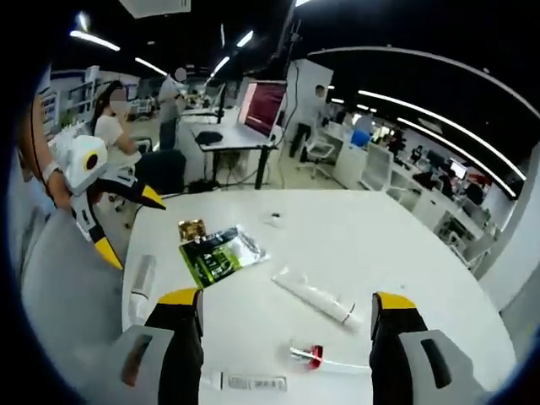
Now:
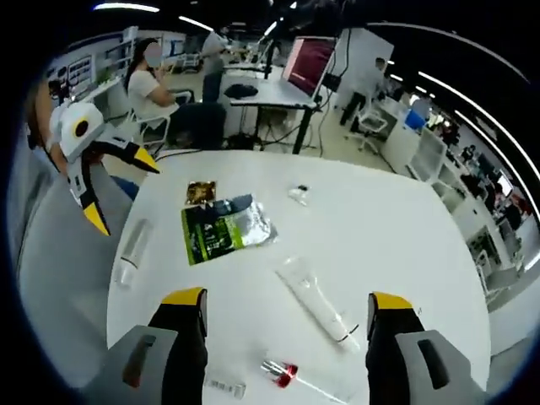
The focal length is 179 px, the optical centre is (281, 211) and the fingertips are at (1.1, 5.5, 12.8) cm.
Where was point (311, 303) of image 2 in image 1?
[310, 297]
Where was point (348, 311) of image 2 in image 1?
[343, 295]
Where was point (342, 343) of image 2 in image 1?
[346, 323]
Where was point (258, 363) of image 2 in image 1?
[287, 353]
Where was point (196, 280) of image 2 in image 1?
[209, 300]
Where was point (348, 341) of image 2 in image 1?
[351, 320]
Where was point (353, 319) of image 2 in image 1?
[349, 300]
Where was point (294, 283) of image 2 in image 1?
[291, 285]
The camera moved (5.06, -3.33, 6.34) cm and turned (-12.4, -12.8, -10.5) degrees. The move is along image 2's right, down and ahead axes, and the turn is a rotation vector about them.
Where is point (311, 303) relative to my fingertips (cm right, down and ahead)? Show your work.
In image 1: (310, 297)
Lens distortion: small
Without the rotation = (310, 297) rotated by (12.4, 12.8, 10.5) degrees = (336, 264)
Shift in y = 264 − 303 = -39 px
Pixels from centre = 264 − 211 = 53 px
Depth = (focal length × move down − pixels from centre × move ahead) / shift = (179 × (-3.33) − 53 × 6.34) / (-39) = (-596.07 − 336.02) / (-39) = -932.09 / (-39) = 23.9 cm
Right of the camera ≈ 4.5 cm
Down from the camera ≈ 13.7 cm
Offset = (right, down, depth) − fingertips = (4.5, 13.7, 23.9) − (1.1, 5.5, 12.8) = (3.4, 8.2, 11.1) cm
Between the fingers? no
